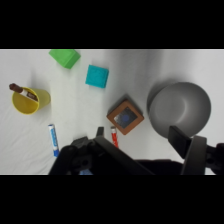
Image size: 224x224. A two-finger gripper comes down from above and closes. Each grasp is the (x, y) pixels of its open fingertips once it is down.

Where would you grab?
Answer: [[85, 74], [110, 80]]

